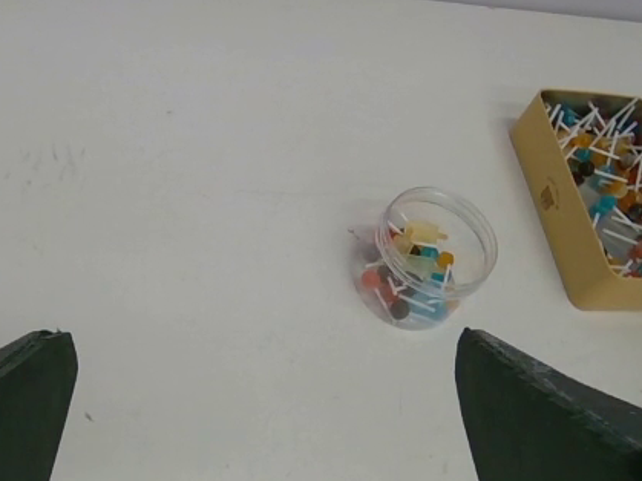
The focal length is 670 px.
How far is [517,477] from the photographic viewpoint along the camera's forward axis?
0.114 m

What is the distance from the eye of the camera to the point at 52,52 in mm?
545

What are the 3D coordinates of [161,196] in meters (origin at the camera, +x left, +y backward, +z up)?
(0.120, -0.491, 0.032)

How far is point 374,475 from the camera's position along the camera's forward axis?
0.415 m

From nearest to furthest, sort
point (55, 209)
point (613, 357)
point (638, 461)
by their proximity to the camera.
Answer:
point (638, 461) < point (55, 209) < point (613, 357)

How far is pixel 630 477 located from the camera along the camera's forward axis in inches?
3.09

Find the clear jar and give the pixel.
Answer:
[422, 258]

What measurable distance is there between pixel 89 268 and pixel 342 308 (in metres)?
0.179

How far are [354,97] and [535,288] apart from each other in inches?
8.91

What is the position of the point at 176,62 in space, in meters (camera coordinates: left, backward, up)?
(0.126, -0.574, 0.154)

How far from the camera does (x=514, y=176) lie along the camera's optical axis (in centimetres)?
59.8

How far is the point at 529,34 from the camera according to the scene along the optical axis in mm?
723

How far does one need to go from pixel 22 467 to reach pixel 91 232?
36.6 centimetres

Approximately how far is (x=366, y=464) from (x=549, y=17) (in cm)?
55.0

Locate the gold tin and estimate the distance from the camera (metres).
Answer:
(547, 212), 0.567 metres

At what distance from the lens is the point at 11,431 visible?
4.31 inches

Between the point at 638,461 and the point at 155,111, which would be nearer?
the point at 638,461

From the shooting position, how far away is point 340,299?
1.584 ft

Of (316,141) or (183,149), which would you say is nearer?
(183,149)
